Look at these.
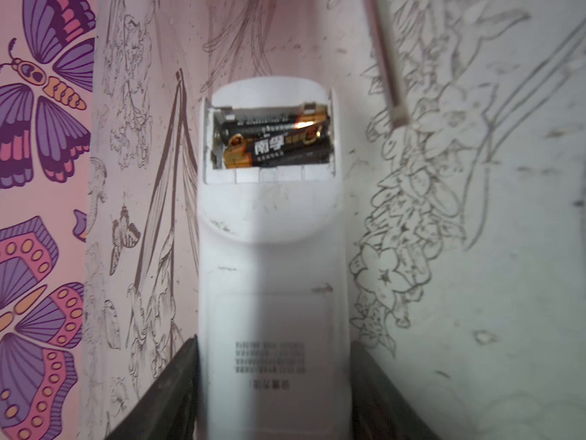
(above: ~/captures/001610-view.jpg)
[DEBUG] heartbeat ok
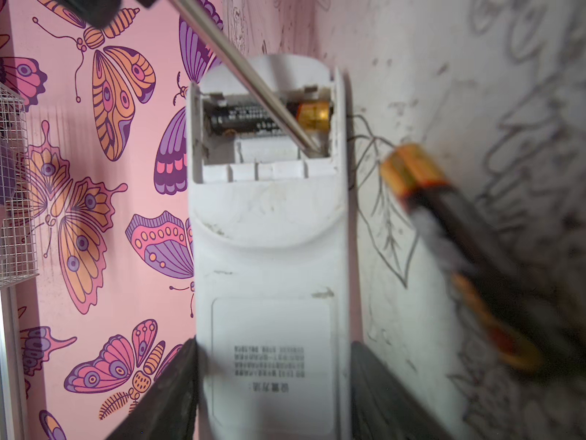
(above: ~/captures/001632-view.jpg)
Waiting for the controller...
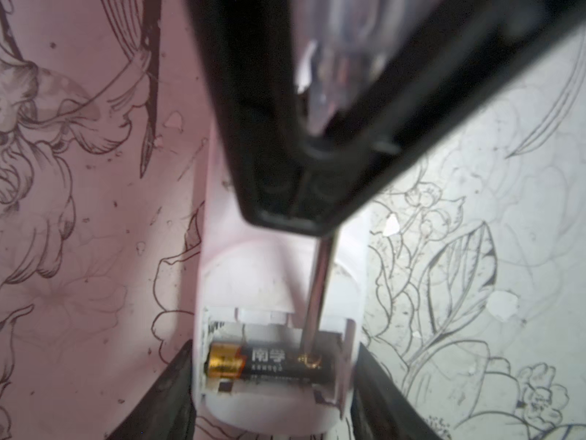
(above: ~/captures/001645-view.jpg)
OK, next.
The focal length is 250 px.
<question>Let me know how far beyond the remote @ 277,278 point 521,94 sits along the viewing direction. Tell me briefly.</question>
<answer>About 2.1 centimetres.</answer>
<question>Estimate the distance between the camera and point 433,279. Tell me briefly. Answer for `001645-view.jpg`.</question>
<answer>About 10.2 centimetres.</answer>
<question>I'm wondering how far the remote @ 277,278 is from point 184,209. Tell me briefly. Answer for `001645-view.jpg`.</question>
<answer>4.6 centimetres or so.</answer>
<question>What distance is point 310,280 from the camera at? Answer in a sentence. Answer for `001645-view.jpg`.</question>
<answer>Point 310,280 sits about 8.1 centimetres away.</answer>
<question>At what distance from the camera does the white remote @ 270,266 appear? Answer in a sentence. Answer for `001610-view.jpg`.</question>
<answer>It's roughly 8.7 centimetres from the lens.</answer>
